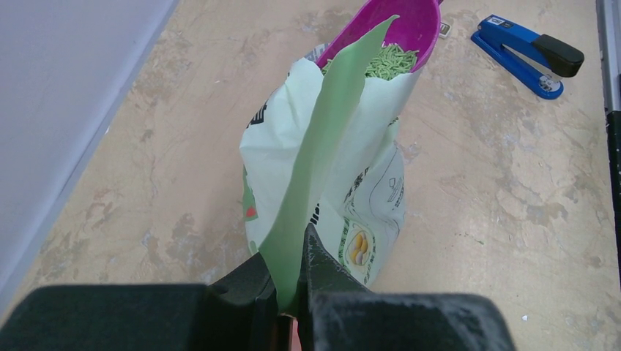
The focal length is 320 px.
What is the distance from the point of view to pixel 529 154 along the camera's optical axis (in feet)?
1.347

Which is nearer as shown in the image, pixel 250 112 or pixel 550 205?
pixel 550 205

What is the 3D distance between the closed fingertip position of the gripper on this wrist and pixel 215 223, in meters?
0.290

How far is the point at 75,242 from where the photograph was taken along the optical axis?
0.415m

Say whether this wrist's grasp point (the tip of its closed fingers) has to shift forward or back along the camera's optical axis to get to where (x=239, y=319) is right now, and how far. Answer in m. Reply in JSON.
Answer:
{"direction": "back", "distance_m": 0.104}

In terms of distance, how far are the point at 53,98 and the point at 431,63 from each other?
54.6 centimetres

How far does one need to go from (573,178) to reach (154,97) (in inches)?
23.82

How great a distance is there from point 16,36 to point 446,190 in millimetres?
562

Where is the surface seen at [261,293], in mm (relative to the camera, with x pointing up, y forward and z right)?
(-26, 71, -12)

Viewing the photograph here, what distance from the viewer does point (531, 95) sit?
444mm

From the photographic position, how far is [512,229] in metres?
0.376

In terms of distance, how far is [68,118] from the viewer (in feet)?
1.490

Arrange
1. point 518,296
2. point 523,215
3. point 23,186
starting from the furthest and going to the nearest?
point 23,186, point 523,215, point 518,296

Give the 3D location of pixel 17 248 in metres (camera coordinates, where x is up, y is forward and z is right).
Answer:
(-0.094, 0.418, -0.400)

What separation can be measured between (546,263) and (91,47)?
0.679 meters

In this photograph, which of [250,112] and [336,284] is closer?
[336,284]

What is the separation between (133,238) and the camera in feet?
1.346

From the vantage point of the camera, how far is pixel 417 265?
0.369 metres

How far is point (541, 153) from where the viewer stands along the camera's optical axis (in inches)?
16.11

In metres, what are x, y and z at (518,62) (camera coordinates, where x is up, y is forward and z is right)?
(0.169, 0.452, 0.295)

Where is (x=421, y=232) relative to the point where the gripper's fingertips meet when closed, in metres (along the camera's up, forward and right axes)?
(-0.041, 0.236, 0.138)

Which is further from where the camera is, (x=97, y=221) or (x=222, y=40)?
(x=222, y=40)

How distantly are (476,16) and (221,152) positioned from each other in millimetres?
461

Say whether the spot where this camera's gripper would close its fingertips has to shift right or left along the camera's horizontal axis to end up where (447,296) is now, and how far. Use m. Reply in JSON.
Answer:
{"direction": "right", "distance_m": 0.022}

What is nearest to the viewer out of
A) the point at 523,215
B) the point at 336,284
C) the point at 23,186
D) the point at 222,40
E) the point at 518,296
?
the point at 336,284

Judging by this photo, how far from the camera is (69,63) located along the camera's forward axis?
0.441m

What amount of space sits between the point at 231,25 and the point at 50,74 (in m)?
0.276
